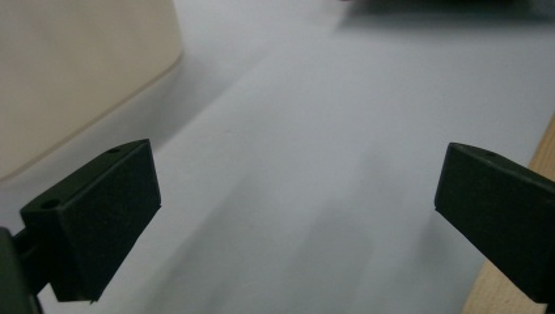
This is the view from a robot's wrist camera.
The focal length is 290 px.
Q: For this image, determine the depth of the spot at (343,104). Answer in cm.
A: 15.5
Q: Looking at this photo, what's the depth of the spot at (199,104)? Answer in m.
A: 0.156
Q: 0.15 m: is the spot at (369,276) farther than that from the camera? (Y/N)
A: N
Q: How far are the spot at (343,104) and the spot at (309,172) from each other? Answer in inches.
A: 1.8
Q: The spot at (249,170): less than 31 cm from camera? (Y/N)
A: Y
